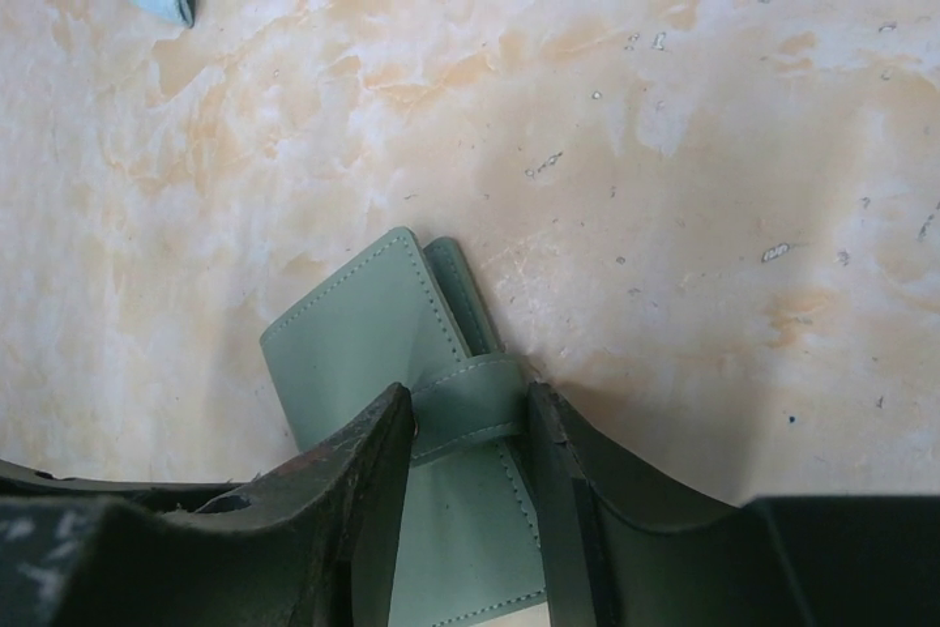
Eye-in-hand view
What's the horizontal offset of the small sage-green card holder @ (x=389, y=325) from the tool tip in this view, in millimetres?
24 mm left

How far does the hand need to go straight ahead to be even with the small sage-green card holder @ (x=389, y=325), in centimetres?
2.1 cm

